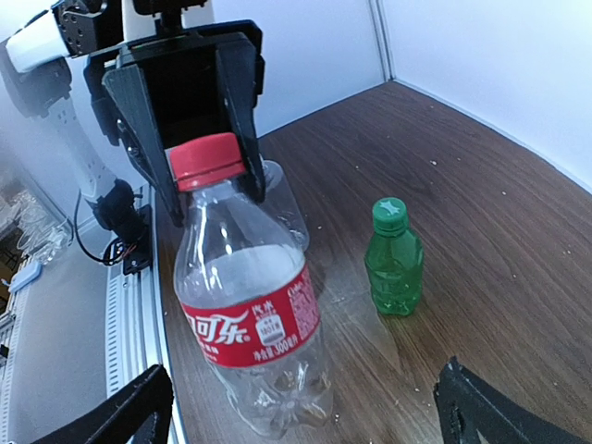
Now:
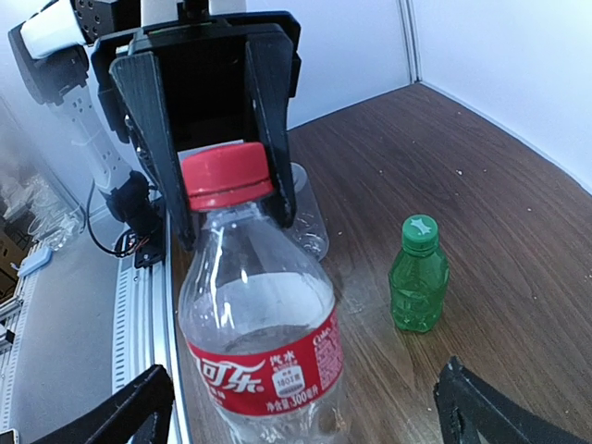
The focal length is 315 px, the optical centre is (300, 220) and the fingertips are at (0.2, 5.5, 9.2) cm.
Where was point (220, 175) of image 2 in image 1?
[201, 160]
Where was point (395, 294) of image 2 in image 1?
[372, 278]
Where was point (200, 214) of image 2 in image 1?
[186, 193]
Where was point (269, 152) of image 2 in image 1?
[240, 140]
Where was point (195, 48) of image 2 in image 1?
[173, 59]
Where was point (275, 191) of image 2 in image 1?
[247, 170]
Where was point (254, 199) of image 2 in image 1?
[230, 177]
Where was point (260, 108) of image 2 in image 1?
[231, 105]
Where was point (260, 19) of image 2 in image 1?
[226, 29]
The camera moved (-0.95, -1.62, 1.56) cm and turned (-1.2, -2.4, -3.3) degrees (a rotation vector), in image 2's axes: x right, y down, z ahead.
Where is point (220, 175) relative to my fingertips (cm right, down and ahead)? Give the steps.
Same point in image 1: (201, 160)
Lens distortion: too large to triangulate
Depth by eye: about 9.2 cm
Right of the camera = (x - centre x) * depth / focal length = (220 - 300) * 9.2 / 315 = -2.3 cm
Down from the camera = (y - centre y) * depth / focal length = (175 - 220) * 9.2 / 315 = -1.3 cm
From the fingertips = (right, down, depth) - fingertips = (-2.3, -1.3, 9.2) - (0.2, 5.5, 9.2) = (-2.5, -6.8, 0.0) cm
If I closed now, would that point be between the fingertips? no
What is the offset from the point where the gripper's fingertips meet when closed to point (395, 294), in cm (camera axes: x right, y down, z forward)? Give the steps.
Same point in image 1: (372, 278)
Lens distortion: too large to triangulate
Depth by eye: about 29.0 cm
Right of the camera: about 9.2 cm
Down from the camera: about 7.2 cm
From the fingertips = (right, down, depth) - fingertips = (9.2, 7.2, 29.0) - (0.2, 5.5, 9.2) = (9.0, 1.7, 19.8) cm
If I closed now, would that point be between the fingertips? no
